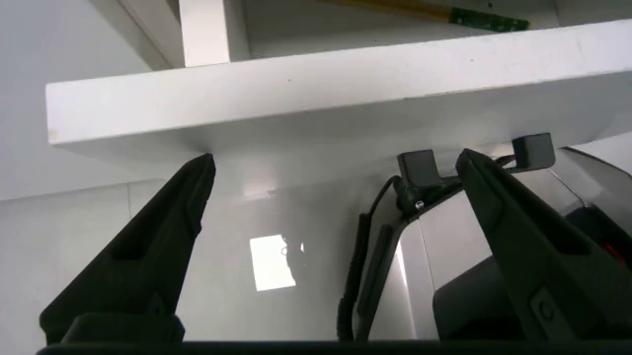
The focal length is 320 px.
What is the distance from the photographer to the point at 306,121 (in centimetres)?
11.4

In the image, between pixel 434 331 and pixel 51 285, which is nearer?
pixel 434 331

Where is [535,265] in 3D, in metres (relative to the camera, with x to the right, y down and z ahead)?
(0.058, 0.022, 0.085)

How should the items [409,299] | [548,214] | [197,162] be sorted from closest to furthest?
[548,214], [197,162], [409,299]

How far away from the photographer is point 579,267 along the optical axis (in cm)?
7.6

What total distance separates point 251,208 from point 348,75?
1.613ft

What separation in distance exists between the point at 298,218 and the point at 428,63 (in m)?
0.486

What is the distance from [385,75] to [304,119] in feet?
0.101

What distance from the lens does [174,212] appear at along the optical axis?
0.322 feet

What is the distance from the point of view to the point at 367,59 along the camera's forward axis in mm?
108

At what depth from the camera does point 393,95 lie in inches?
4.20

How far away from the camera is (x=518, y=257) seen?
92 mm

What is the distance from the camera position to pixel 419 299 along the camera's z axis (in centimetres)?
35.6

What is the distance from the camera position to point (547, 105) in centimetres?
13.2

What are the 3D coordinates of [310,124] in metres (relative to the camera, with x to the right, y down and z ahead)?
(-0.002, -0.021, 0.118)

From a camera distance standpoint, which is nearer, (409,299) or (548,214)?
(548,214)

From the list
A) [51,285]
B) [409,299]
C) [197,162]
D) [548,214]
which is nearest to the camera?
[548,214]

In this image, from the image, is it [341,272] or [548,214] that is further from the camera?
[341,272]

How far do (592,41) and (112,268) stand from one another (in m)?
0.164

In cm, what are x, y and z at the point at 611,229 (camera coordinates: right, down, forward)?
(35.7, 5.8, 38.8)

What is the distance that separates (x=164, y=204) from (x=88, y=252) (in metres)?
0.578

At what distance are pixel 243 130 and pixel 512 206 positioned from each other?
0.293 feet

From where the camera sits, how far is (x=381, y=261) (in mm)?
370
